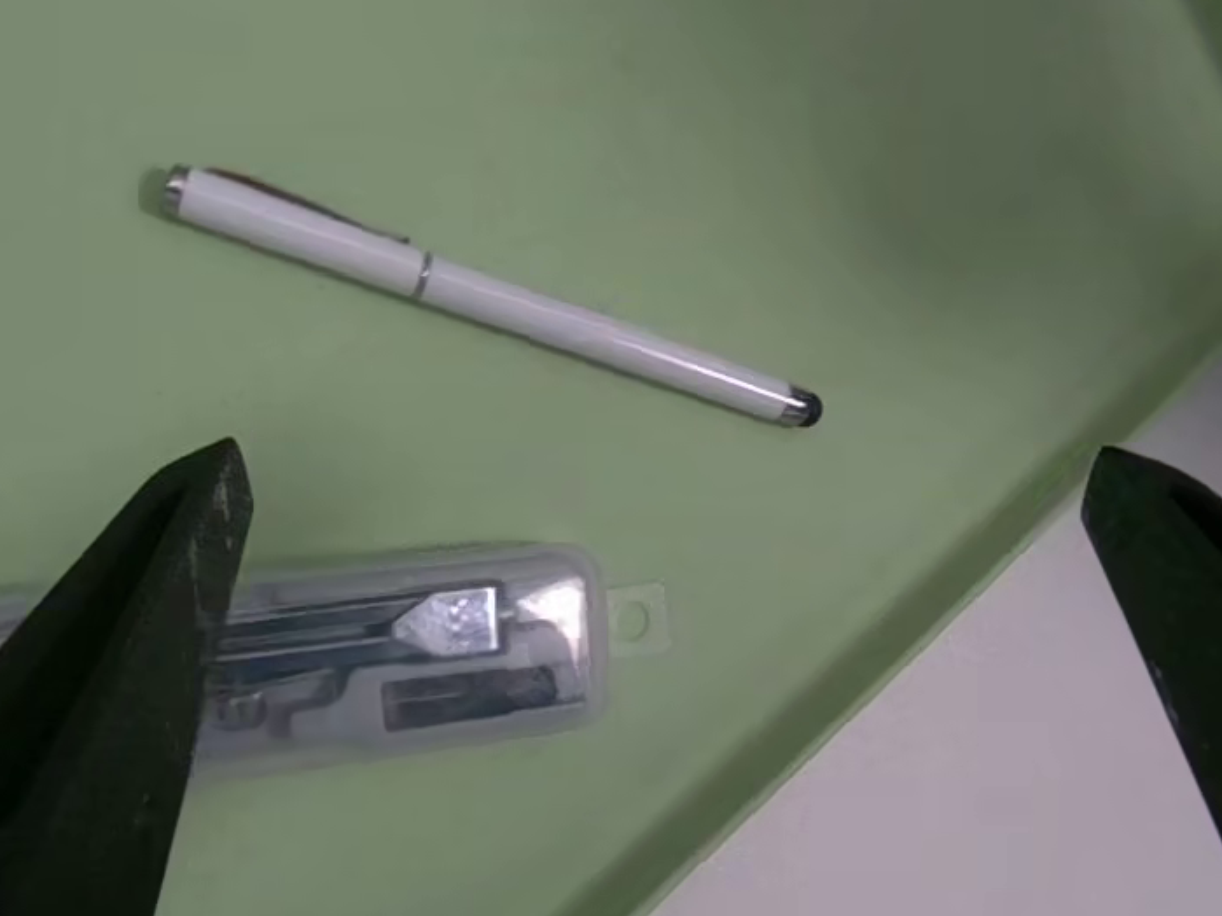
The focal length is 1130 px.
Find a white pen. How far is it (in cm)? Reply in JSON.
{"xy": [481, 294], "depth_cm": 21.4}
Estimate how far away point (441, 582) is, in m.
0.20
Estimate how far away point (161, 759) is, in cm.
9.6
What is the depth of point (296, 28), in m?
0.21
